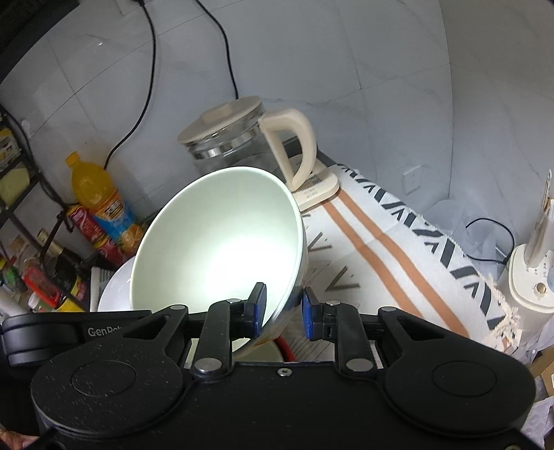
**Work out how far the point at 347,296 is from the camera's viewpoint.
1. 8.5 in 2. 12.0 in 3. 23.7 in 4. 16.8 in**
2.

**Need the farther of the point at 208,277 and the point at 436,194 from the camera.
1. the point at 208,277 2. the point at 436,194**
2.

**Can you tell how far the point at 178,333 is from the camera?
1. 6.1 in 2. 0.7 in 3. 2.9 in 4. 1.4 in**
3.

**What is the distance between the camera and the point at 253,311?
1. 1.0 in 2. 4.0 in 3. 2.0 in**
2.

**Find the distance between the point at 221,91 and the camera.
1. 28.4 in 2. 11.2 in 3. 17.8 in**
3.

**depth from camera for the point at 352,50
1. 9.9 in 2. 19.0 in 3. 5.2 in**
2.

**Based on this photo, what's the distance between the point at 208,277 and the point at 178,333?
1. 5.1 in 2. 7.7 in 3. 11.4 in**
1.

